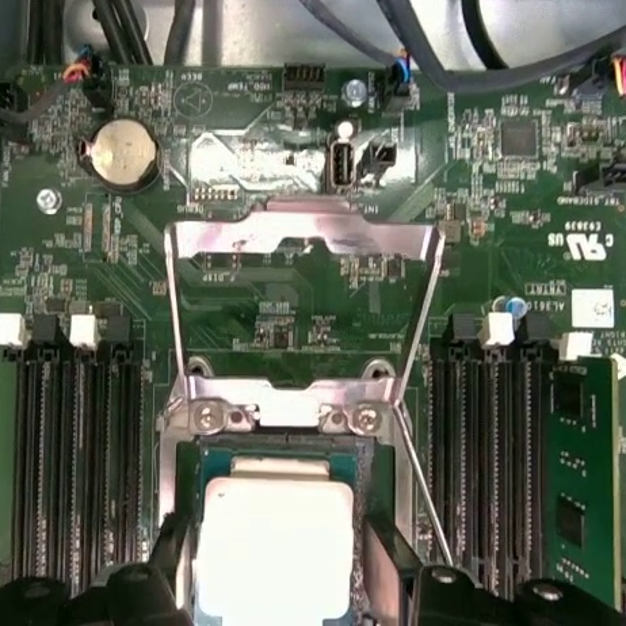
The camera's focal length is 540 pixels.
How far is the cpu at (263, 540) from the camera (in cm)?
14.9
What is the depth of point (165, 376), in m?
0.163
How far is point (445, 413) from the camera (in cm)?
16.0
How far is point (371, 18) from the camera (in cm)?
18.4
